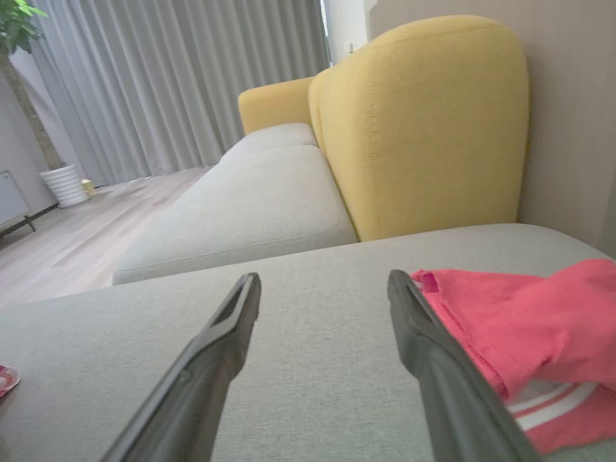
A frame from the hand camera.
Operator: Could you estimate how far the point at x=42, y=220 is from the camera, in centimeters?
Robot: ~289.8 cm.
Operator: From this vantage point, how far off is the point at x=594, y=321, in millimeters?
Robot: ~213 mm.
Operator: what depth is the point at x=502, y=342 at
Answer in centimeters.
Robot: ~21.3 cm.
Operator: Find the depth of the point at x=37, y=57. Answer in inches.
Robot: ~135.4 in.
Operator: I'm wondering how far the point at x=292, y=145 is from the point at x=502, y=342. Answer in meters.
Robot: ~1.595 m.
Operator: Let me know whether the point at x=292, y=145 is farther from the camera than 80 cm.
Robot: Yes.
